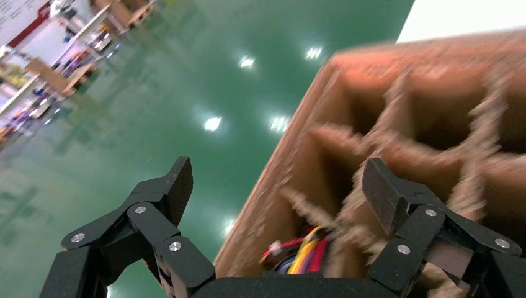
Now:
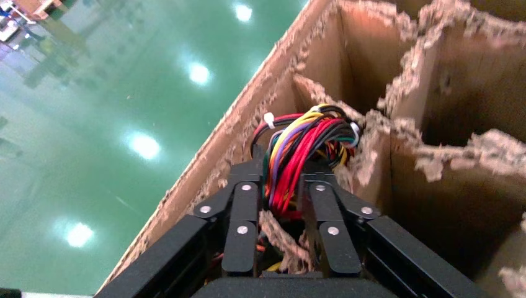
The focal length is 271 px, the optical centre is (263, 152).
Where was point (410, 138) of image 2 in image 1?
[359, 240]
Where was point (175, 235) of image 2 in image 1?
on the gripper
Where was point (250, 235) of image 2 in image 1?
on the gripper
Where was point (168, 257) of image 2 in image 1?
on the gripper
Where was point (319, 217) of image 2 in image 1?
on the gripper
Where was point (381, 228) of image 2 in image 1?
on the gripper
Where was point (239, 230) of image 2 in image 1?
out of view
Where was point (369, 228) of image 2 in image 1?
on the gripper
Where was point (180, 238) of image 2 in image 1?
on the gripper
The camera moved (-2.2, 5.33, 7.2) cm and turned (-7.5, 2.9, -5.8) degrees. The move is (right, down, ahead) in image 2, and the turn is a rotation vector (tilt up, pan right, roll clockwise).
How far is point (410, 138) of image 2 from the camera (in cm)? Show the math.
Same point in image 1: (359, 240)
Lens distortion: small
Without the rotation = (359, 240) rotated by (7.5, -2.9, 5.8) degrees = (334, 209)
Parallax in x = 334 - 410 = -76 px
Pixels from centre = 334 - 263 = 71 px
Depth = (focal length × move right - pixels from centre × move ahead) / parallax = (271 × (-2.2) - 71 × 7.2) / (-76) = (-596.2 - 511.2) / (-76) = -1107.4 / (-76) = 14.6 cm
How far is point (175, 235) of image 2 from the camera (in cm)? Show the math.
Same point in image 1: it moves with the camera, so can't triangulate
Depth ≈ 9.2 cm
